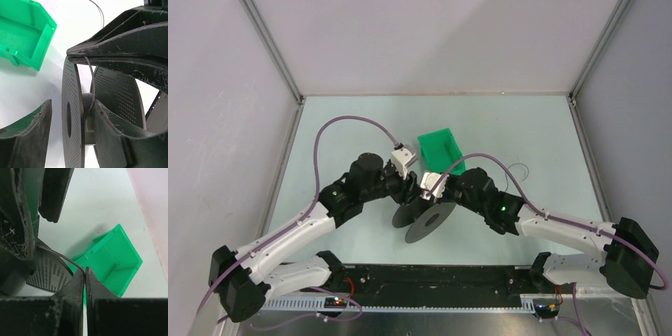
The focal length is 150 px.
sideways move needed to align with the hub @ (88,115) (centimetres)? -> right: 1.8
